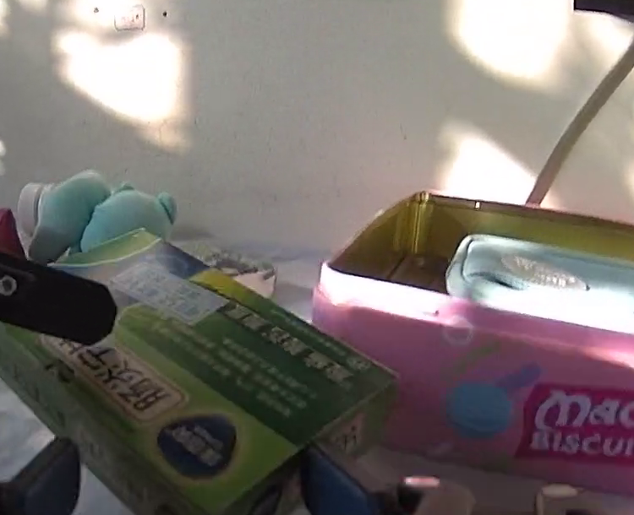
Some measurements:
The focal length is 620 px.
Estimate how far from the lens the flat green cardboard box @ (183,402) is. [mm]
Approx. 139 mm
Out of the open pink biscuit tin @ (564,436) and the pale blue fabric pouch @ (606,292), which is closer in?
The open pink biscuit tin
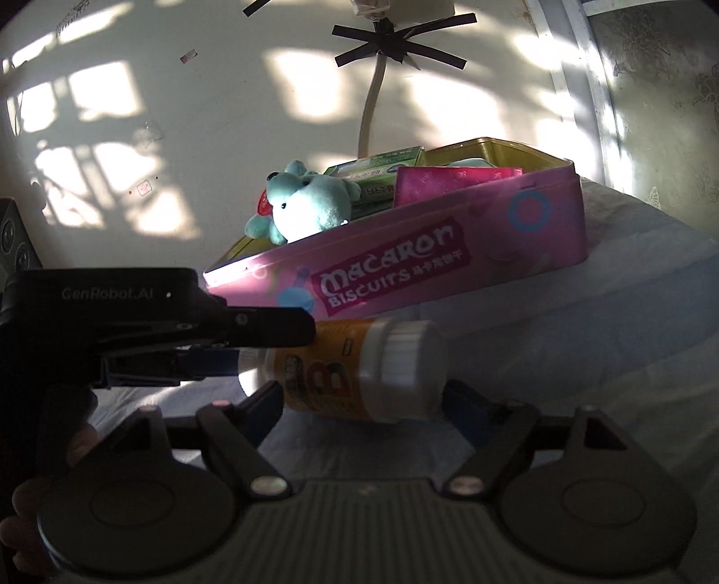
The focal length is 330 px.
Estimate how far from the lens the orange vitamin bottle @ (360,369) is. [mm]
Approx. 124 mm
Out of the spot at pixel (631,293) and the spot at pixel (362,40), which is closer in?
The spot at pixel (631,293)
